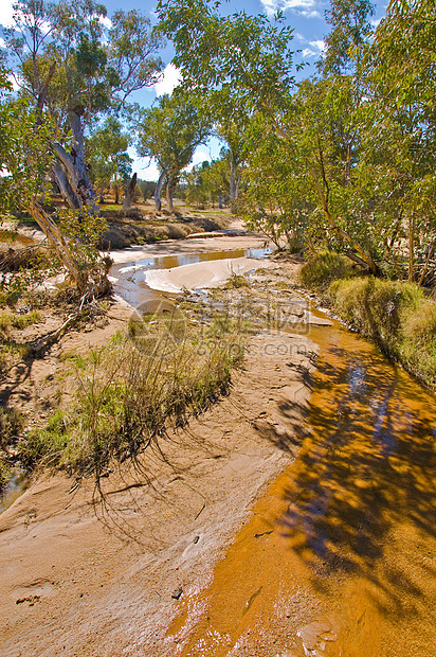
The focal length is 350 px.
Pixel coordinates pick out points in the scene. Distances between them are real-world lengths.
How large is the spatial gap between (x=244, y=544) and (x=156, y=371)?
2.44 metres

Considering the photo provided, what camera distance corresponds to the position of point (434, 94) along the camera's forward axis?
536cm

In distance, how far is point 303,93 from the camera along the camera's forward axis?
8656 mm

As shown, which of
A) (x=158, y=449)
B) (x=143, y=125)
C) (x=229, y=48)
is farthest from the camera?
(x=143, y=125)

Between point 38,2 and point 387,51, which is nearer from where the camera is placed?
point 387,51

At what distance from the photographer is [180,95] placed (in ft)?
25.3

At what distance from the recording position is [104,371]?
202 inches

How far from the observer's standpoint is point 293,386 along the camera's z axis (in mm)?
5445

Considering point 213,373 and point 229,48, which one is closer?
point 213,373

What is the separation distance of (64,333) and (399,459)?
6.05 metres

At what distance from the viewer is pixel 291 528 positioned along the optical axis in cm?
305

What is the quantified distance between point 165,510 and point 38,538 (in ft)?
3.38

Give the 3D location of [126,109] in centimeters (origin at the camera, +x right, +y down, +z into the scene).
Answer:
(-670, -1598, 2578)

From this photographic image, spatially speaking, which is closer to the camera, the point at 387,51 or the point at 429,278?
the point at 387,51

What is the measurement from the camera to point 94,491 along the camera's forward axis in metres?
3.31

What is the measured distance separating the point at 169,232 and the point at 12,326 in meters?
20.7

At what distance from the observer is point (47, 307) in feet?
27.7

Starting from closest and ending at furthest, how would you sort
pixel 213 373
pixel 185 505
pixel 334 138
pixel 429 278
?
1. pixel 185 505
2. pixel 213 373
3. pixel 429 278
4. pixel 334 138

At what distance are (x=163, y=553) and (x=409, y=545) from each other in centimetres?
201

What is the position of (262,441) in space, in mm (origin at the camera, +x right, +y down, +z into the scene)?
(535, 1340, 4191)

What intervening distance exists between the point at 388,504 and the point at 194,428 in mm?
2188

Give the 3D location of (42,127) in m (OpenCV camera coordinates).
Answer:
(-3.19, -3.65, 6.42)

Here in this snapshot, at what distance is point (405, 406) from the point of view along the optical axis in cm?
516
